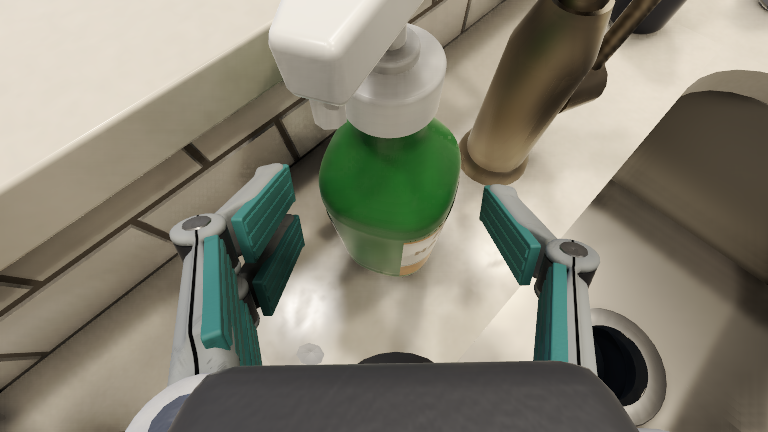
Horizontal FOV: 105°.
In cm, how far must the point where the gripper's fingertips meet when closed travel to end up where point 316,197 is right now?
11.7

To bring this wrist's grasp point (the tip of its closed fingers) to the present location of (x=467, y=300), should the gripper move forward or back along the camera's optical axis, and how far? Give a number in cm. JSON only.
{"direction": "forward", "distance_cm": 7.0}

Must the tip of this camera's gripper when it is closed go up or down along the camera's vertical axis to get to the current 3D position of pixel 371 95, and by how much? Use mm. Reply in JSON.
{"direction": "up", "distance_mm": 31}

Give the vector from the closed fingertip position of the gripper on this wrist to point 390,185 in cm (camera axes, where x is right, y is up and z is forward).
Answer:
(0.0, 1.1, -2.6)

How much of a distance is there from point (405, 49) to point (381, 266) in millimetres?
129

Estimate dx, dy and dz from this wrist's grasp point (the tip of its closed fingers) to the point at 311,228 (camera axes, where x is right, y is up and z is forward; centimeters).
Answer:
(-5.8, -0.9, 9.2)

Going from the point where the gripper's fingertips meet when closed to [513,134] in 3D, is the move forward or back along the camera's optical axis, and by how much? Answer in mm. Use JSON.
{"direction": "forward", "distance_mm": 53}

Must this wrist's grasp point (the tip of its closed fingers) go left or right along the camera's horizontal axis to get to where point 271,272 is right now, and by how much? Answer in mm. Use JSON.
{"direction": "left", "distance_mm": 45}

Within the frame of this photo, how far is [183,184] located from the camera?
18.3 cm

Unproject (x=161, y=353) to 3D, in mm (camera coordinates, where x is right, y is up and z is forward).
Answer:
(-146, -90, 194)

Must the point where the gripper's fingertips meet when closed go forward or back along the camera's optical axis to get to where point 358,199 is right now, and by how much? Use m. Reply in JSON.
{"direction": "back", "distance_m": 0.019}

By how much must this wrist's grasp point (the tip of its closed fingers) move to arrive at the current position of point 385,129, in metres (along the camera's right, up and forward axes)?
(-0.002, 0.025, -0.049)

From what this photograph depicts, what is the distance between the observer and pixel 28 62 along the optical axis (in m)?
0.107

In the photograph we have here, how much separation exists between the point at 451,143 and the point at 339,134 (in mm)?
46

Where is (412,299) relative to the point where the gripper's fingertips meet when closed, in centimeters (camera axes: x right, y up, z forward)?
(1.7, -5.7, 7.1)

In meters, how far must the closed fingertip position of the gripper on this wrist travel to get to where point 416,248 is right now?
0.021

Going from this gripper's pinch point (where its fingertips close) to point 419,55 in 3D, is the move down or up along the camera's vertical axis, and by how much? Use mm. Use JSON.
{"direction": "up", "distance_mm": 42}

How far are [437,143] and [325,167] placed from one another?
1.81 inches

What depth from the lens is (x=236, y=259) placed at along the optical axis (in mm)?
96

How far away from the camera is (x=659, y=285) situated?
407mm
